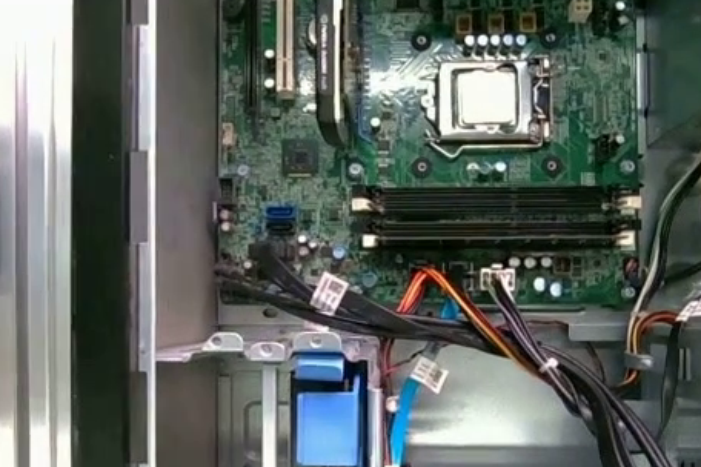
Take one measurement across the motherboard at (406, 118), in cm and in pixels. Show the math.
Real size ≈ 24.3 cm
Opposite edges: (220, 118), (637, 118)
Apparent size = 637 − 220 = 417 px
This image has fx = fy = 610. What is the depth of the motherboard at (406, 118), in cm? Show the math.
Depth = focal length × real size ÷ apparent size = 610 × 24.3 ÷ 417 = 35.5 cm
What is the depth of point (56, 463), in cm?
38.3
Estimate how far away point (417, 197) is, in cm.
34.6
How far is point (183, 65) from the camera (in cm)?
29.8
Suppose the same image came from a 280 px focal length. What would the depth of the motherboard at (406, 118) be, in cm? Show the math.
Depth = focal length × real size ÷ apparent size = 280 × 24.3 ÷ 417 = 16.3 cm
